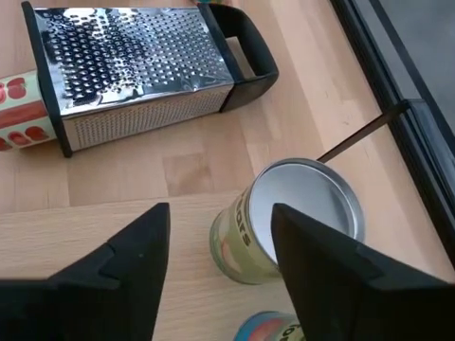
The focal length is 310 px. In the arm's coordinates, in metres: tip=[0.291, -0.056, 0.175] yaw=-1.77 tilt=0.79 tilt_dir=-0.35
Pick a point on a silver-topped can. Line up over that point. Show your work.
Silver-topped can: at (308, 188)
Going straight down, the gripper lands at: (179, 268)
Offset right in the picture ≈ 0.062 m
Offset up in the picture ≈ 0.034 m
Picture right, in the arm's axes = (cos(yaw), sin(yaw)) = (cos(-1.77), sin(-1.77)) = (-0.198, -0.980)
Picture up, in the arm's axes = (-sin(yaw), cos(yaw)) = (0.980, -0.198)
Move = offset right × picture right + offset up × picture up = 0.062 × (-0.198, -0.980) + 0.034 × (0.980, -0.198) = (0.021, -0.067) m
Target = tip + move = (0.291, -0.056) + (0.021, -0.067) = (0.312, -0.123) m
Length of the move = √(0.021² + (-0.067)²) = 0.070 m
Lined up before moving (within 0.02 m)? 0.070 ≥ 0.02, so no
